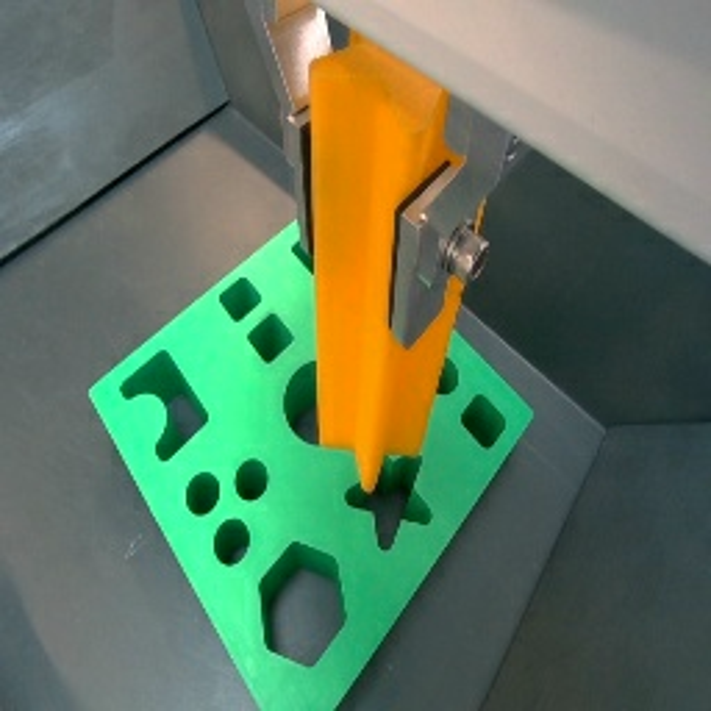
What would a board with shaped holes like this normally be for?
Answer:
It's normally used for shape-sorting or peg insertion, where pieces are fitted into matching holes.
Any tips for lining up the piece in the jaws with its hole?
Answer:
Keep it upright and rotate it until its ridges match the cutout before pushing down gently.
How far does the star cutout located at (387, 506) lie from the point of view of this shot?
Answer:
323 mm
What margin of depth does point (193, 70) have over point (642, 318)?
Answer:
188 mm
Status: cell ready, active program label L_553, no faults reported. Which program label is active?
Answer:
L_553
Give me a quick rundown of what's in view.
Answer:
A metal gripper is holding a long orange piece over a green board with cutouts in various shapes, including a star and a hexagon. The board sits on a dark grey surface with grey panels around it.
